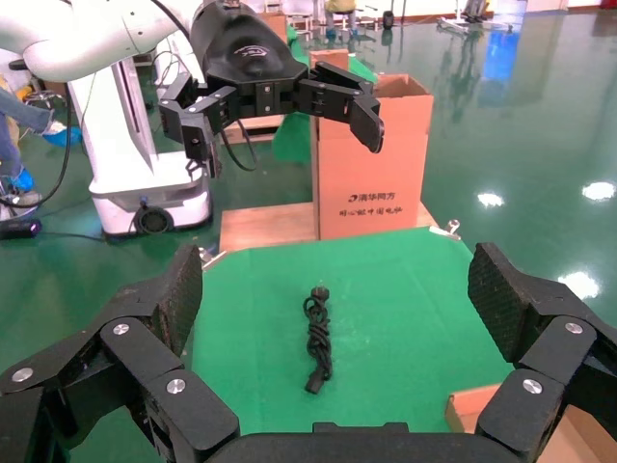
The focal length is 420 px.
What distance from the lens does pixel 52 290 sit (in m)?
2.167

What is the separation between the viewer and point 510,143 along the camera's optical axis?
116.07 inches

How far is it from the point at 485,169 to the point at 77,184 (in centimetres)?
289.7

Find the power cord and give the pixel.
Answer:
(317, 338)

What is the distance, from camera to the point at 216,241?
7.885 ft

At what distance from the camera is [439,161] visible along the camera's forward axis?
2.759m

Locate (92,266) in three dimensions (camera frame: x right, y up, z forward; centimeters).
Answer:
(-120.0, -19.6, 232.6)

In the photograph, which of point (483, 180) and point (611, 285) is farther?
point (483, 180)

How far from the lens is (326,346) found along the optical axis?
72.0cm

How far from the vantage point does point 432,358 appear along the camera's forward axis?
703mm

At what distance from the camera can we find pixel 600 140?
293.5cm

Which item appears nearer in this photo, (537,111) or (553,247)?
(553,247)

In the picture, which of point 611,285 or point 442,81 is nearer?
point 611,285

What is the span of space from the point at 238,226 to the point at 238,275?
5.099ft

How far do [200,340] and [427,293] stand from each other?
0.447 m

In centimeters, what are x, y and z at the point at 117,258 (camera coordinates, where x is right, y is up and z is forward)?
(-108.7, -15.1, 238.7)

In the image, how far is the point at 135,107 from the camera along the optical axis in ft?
6.810

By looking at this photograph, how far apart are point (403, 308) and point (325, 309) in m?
0.151
